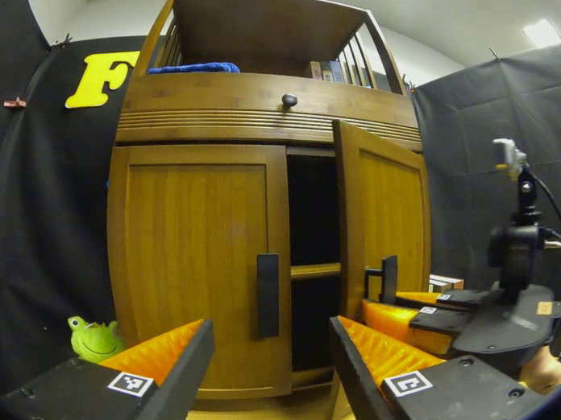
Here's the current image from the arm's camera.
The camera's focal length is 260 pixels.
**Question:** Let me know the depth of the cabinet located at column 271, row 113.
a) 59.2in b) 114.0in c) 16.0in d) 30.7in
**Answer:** c) 16.0in

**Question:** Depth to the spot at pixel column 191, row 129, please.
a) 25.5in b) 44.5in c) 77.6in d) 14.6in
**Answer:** d) 14.6in

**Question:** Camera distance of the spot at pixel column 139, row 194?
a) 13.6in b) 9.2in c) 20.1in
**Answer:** a) 13.6in

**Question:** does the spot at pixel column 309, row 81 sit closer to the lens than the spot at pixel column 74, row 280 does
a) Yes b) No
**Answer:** a) Yes

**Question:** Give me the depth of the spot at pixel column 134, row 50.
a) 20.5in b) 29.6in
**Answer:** b) 29.6in

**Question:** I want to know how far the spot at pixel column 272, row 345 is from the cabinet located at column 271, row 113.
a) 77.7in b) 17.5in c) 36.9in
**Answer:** b) 17.5in

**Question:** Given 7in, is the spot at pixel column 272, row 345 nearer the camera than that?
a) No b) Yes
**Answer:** a) No

